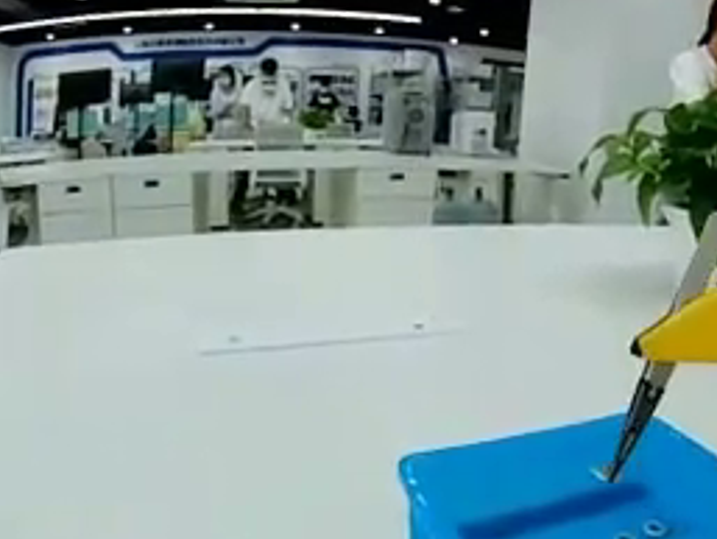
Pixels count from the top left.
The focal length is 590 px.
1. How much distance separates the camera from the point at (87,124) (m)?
4.88
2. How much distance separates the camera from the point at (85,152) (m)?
4.94
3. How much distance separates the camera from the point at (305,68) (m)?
5.21
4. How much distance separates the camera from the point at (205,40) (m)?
5.17
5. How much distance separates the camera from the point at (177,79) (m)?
5.09
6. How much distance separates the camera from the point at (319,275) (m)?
0.83
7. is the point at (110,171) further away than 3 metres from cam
no
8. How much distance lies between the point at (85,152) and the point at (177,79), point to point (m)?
1.06
